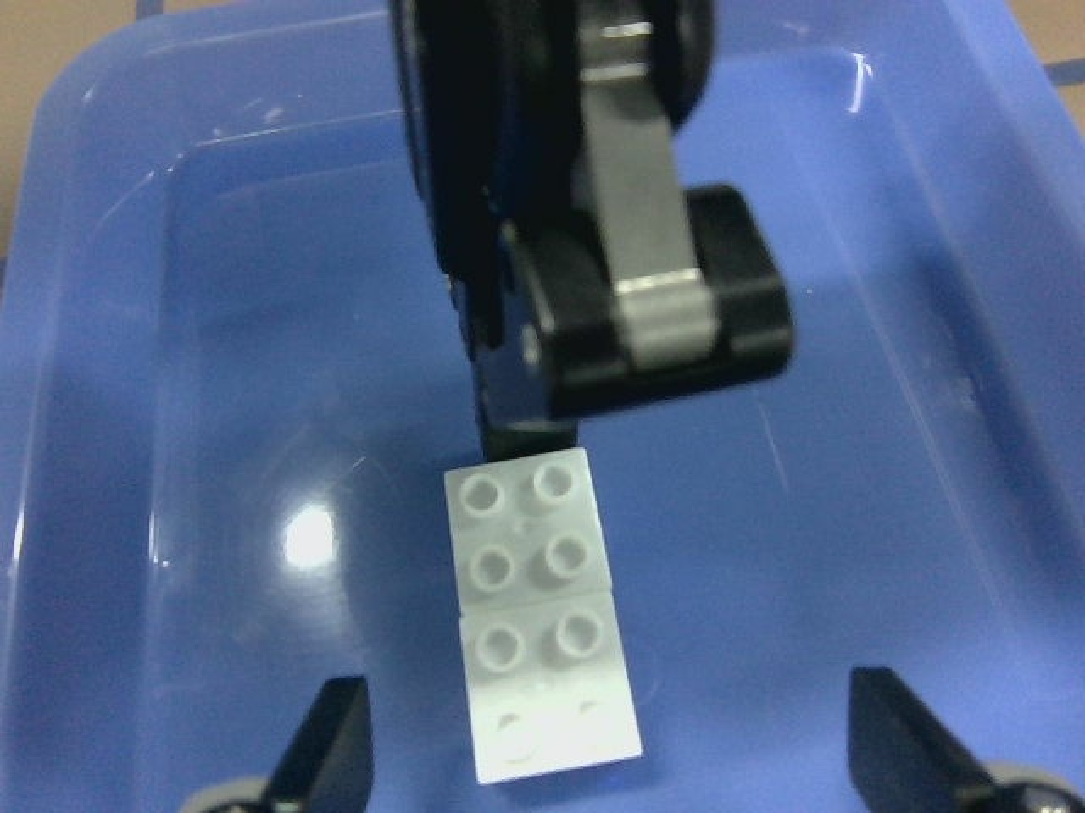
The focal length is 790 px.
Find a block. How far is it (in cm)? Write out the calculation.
Location: (545, 664)
Edge pixels: (532, 605), (560, 769)
Size in pixels = √((560 - 532)² + (769 - 605)²) = 166 px
Real size ≈ 3.1 cm
Distance = focal length · real size / size in pixels = 790 · 3.1 / 166 = 14.8 cm
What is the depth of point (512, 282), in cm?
8.8
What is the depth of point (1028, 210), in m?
0.194
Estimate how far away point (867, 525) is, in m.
0.186
